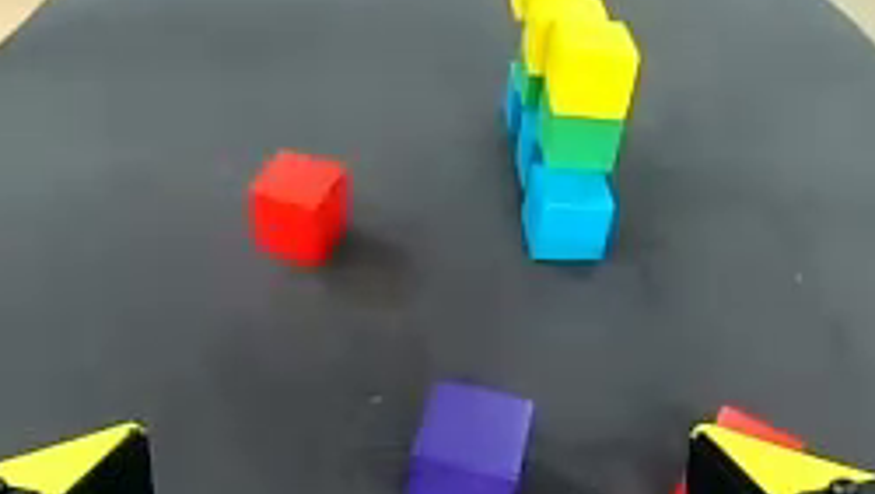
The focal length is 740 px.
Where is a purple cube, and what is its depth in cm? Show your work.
Location: (470, 453)
Edge pixels: (413, 441), (522, 468)
Apparent size = sqrt((522 - 413)^2 + (468 - 441)^2) = 112 px
Physical size ≈ 3.0 cm
Distance = focal length * physical size / apparent size = 740 * 3.0 / 112 = 19.8 cm
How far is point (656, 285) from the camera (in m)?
0.292
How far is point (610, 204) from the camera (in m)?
0.291
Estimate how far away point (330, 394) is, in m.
0.238
